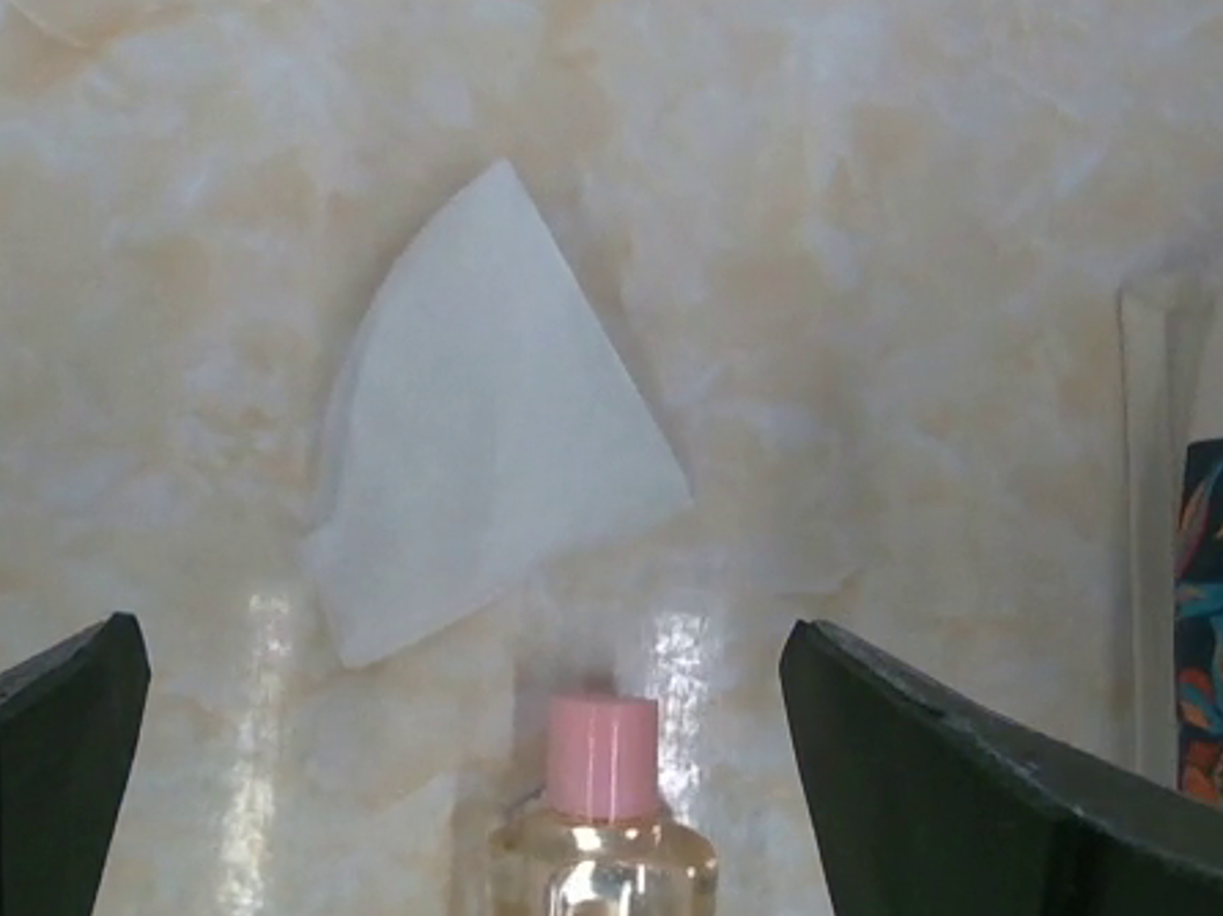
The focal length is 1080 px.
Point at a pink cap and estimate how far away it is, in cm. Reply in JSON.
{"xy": [604, 747], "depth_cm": 28.4}
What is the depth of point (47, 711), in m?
0.114
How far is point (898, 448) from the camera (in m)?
0.334
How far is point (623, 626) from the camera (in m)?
0.325
